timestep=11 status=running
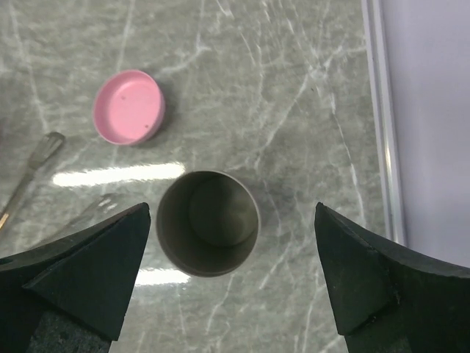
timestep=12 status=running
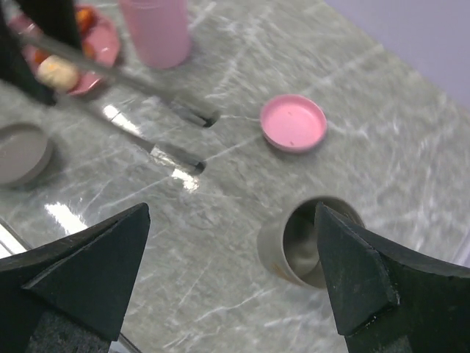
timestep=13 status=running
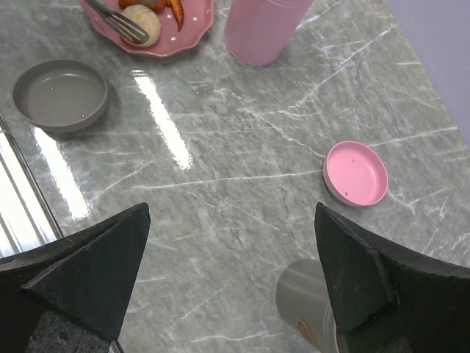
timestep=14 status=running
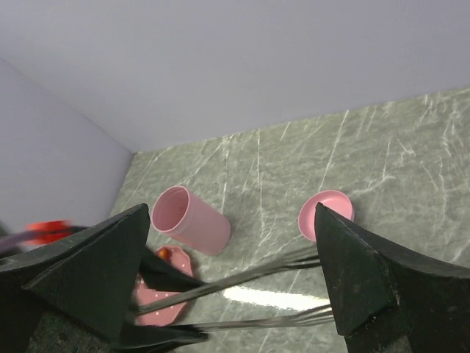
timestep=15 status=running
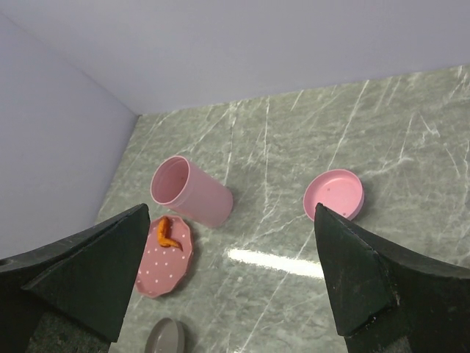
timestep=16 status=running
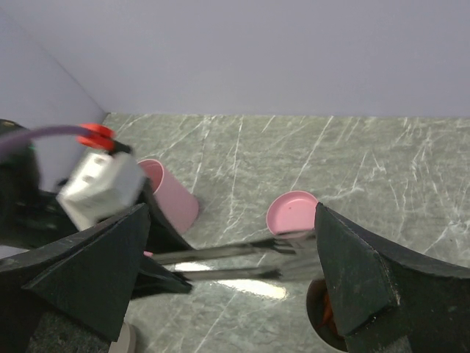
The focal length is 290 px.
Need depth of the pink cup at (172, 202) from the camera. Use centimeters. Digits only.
60

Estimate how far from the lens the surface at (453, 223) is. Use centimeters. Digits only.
51

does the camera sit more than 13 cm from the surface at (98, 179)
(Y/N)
Y

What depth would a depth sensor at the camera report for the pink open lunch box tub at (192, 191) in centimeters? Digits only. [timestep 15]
56

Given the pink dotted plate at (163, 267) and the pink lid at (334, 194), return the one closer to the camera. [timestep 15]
pink lid

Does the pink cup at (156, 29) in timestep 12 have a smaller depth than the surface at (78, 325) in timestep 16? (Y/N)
N

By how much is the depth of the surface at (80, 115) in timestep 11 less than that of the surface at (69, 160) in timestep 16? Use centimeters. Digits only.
50

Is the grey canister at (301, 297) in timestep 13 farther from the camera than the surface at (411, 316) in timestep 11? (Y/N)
Y

